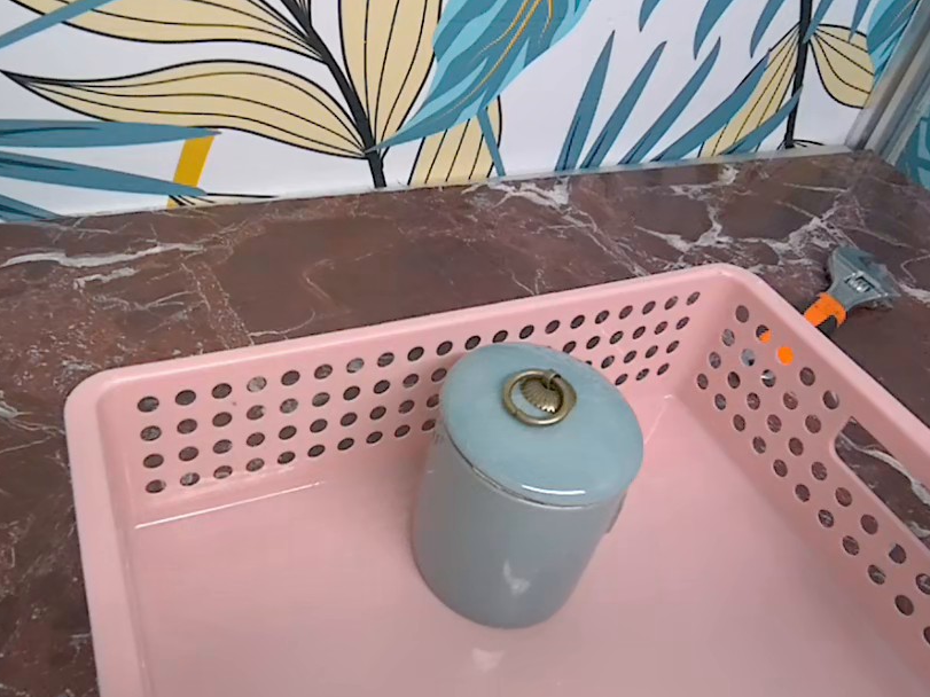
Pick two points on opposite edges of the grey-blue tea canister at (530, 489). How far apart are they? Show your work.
Actual span ≈ 7.3 cm
Endpoints: (426, 465), (618, 511)
Apparent span = sqrt((618 - 426)^2 + (511 - 465)^2) = 197 px
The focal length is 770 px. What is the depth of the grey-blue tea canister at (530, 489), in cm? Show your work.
Depth = focal length * actual span / apparent span = 770 * 7.3 / 197 = 28.5 cm
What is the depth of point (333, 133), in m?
0.577
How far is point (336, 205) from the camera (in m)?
0.557
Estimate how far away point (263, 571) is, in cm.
33.3
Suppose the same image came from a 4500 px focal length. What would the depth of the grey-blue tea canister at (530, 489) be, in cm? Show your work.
Depth = focal length * actual span / apparent span = 4500 * 7.3 / 197 = 166.8 cm
